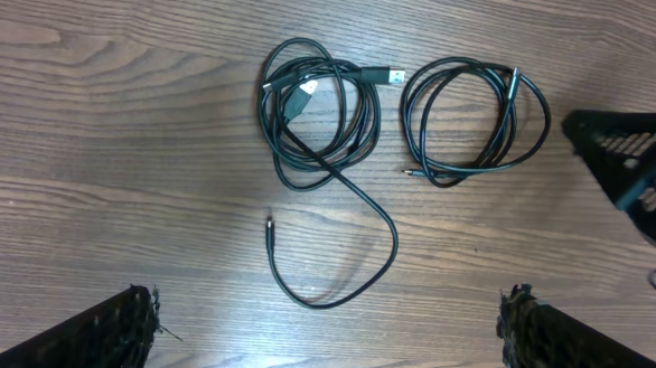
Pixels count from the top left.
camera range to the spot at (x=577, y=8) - 343 mm.
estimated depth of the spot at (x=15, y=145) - 299 mm.
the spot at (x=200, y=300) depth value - 352 mm.
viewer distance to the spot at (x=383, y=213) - 357 mm.
